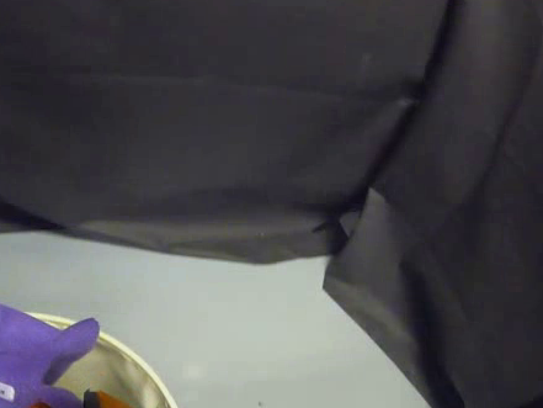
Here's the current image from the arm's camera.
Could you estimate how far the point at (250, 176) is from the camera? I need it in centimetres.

The point at (250, 176) sits about 95.3 centimetres away.

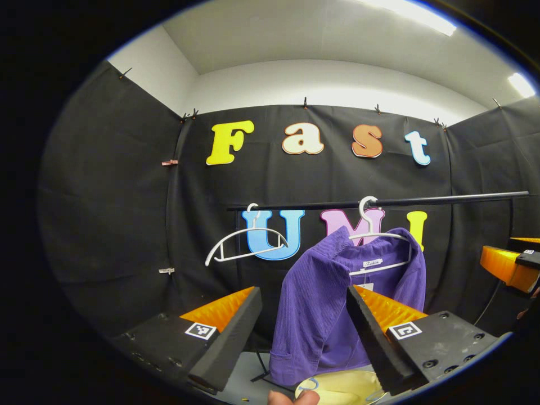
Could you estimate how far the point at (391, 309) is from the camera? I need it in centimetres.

The point at (391, 309) sits about 7.7 centimetres away.

